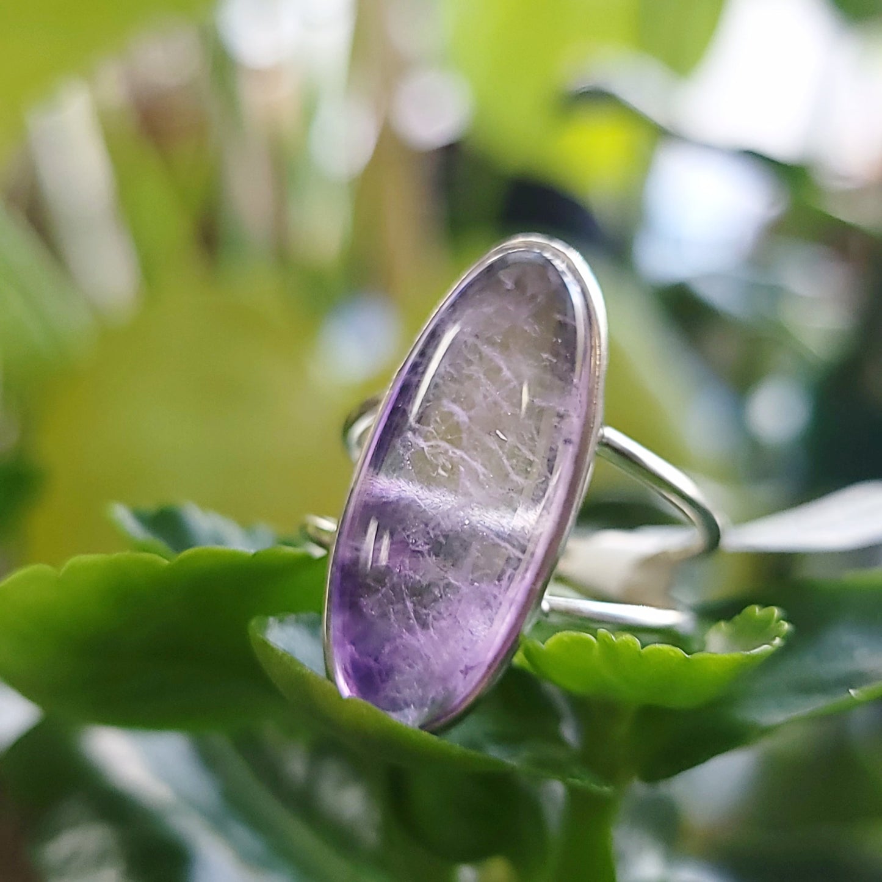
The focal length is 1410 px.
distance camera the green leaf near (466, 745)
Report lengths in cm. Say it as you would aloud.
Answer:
Seven centimetres.
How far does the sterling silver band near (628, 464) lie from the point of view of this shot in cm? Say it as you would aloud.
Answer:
Eight centimetres.
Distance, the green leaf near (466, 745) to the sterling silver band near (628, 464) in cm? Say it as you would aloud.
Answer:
Two centimetres.
